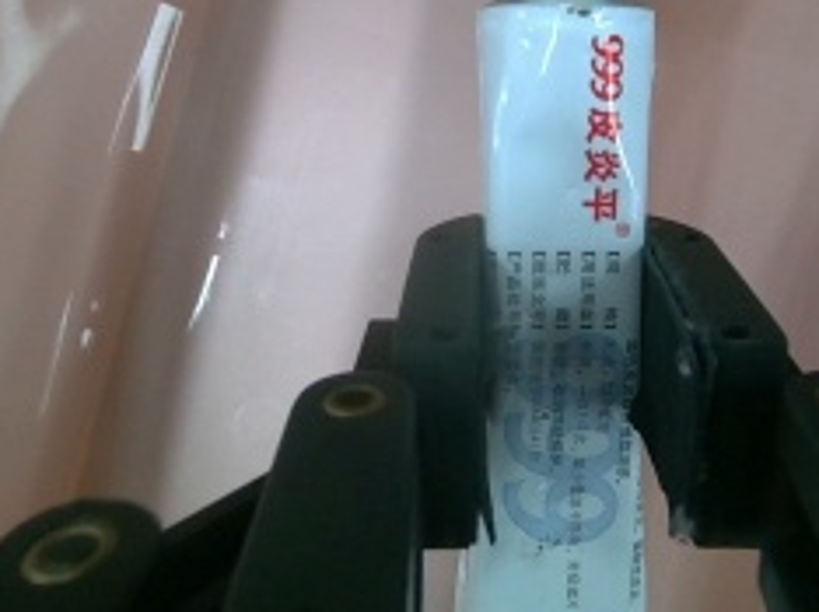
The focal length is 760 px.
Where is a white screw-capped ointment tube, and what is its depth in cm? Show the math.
Pixel: (554, 578)
Opposite edges: (488, 245), (638, 248)
Size in the image = sqrt((638 - 488)^2 + (248 - 245)^2) = 150 px
Actual size ≈ 1.9 cm
Depth = focal length * actual size / size in the image = 760 * 1.9 / 150 = 9.6 cm
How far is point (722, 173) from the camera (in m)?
0.181
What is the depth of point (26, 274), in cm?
19.6
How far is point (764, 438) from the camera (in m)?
0.077
